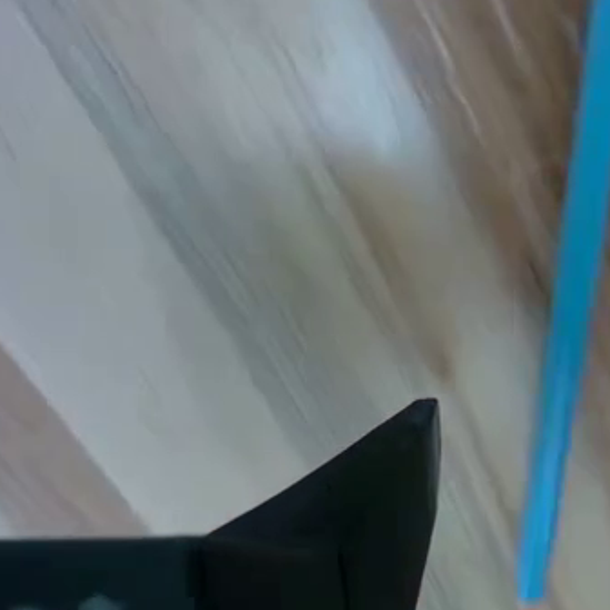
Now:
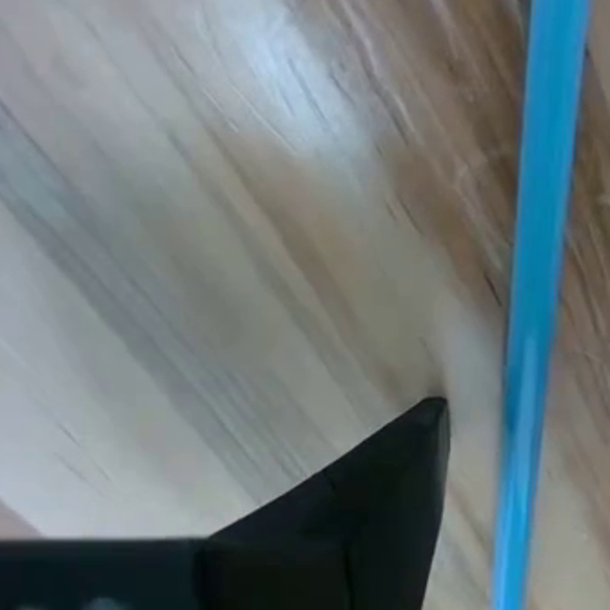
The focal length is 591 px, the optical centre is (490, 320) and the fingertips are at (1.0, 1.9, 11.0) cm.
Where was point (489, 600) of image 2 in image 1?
[512, 576]
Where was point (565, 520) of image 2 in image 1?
[589, 509]
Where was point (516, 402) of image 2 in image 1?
[551, 386]
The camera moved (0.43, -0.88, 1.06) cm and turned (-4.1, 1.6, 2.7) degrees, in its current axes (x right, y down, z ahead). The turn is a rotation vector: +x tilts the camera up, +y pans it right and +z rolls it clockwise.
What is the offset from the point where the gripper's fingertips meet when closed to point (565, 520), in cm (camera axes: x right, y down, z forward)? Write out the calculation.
In image 1: (589, 509)
Lens distortion: small
Without the rotation = (589, 509) rotated by (4.1, -1.6, -2.7) degrees = (578, 458)
Disparity in y = 458 − 520 = -62 px
Pixels from centre = 458 − 320 = 138 px
Depth = (focal length × move down − pixels from centre × move ahead) ÷ disparity = (591 × (-0.88) − 138 × 1.06) ÷ (-62) = (-520.08 − 146.28) ÷ (-62) = -666.36 ÷ (-62) = 10.7 cm
Right of the camera = (x − centre x) × depth ÷ focal length = (565 − 490) × 10.7 ÷ 591 = 1.4 cm
Down from the camera = (y − centre y) × depth ÷ focal length = (520 − 320) × 10.7 ÷ 591 = 3.6 cm
From the fingertips = (right, down, depth) − fingertips = (1.4, 3.6, 10.7) − (1.0, 1.9, 11.0) = (0.4, 1.7, -0.3) cm
If I closed now, would that point be between the fingertips? maybe
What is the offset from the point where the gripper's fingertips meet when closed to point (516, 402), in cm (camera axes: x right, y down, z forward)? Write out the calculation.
In image 1: (551, 386)
Lens distortion: small
Without the rotation = (551, 386) rotated by (4.1, -1.6, -2.7) degrees = (536, 341)
Disparity in y = 341 − 402 = -61 px
Pixels from centre = 341 − 320 = 21 px
Depth = (focal length × move down − pixels from centre × move ahead) ÷ disparity = (591 × (-0.88) − 21 × 1.06) ÷ (-61) = (-520.08 − 22.26) ÷ (-61) = -542.34 ÷ (-61) = 8.9 cm
Right of the camera = (x − centre x) × depth ÷ focal length = (516 − 490) × 8.9 ÷ 591 = 0.4 cm
Down from the camera = (y − centre y) × depth ÷ focal length = (402 − 320) × 8.9 ÷ 591 = 1.2 cm
From the fingertips = (right, down, depth) − fingertips = (0.4, 1.2, 8.9) − (1.0, 1.9, 11.0) = (-0.6, -0.7, -2.1) cm
If I closed now, would that point be between the fingertips? maybe
